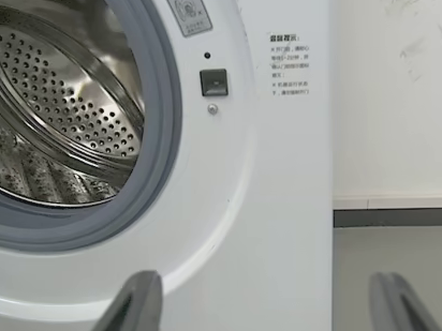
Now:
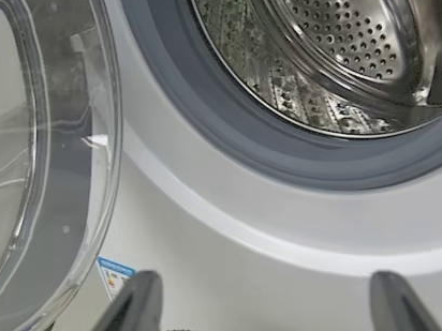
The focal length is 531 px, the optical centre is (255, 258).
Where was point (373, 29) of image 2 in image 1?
[108, 116]
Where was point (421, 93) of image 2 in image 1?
hidden
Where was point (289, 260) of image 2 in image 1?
[47, 318]
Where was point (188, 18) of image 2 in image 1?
out of view
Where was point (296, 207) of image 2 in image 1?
[42, 270]
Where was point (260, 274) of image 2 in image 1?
out of view
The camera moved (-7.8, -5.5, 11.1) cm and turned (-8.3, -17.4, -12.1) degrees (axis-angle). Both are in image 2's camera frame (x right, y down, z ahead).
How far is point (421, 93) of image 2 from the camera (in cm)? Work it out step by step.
Match in image 1: hidden, so can't triangulate
Depth ≈ 76.3 cm
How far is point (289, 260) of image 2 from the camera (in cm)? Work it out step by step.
Match in image 1: (47, 318)
Lens distortion: small
With the camera's turn undone = (47, 318) rotated by (8.3, 17.4, 12.1) degrees = (218, 214)
Parallax in x = 218 − 289 = -71 px
Pixels from centre = 218 − 255 = -37 px
Depth = (focal length × move right − pixels from centre × move ahead) / parallax = (531 × (-7.8) − (-37) × 11.1) / (-71) = (-4141.8 − (-410.7)) / (-71) = -3731.1 / (-71) = 52.6 cm
